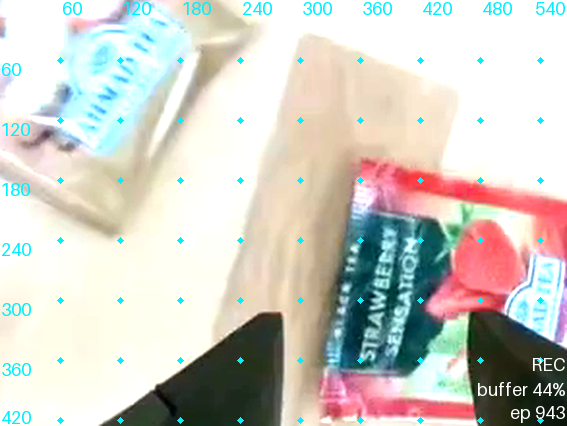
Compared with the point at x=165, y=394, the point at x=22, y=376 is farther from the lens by 0.070m.
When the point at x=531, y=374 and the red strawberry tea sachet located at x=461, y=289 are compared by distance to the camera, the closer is the point at x=531, y=374.
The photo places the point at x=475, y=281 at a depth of 0.166m.
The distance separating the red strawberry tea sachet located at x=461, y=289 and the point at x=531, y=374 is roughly 0.089m.
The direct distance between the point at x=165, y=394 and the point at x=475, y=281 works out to 0.112m.
